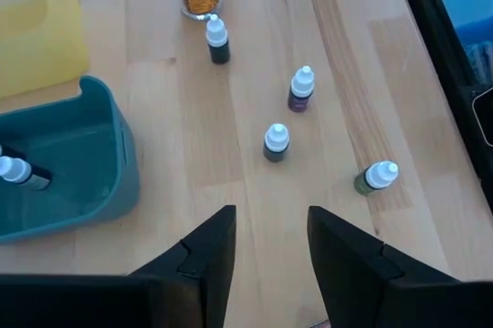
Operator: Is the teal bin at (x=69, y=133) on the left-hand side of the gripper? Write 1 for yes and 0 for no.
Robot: 1
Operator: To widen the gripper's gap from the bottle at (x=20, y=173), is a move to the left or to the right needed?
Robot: right
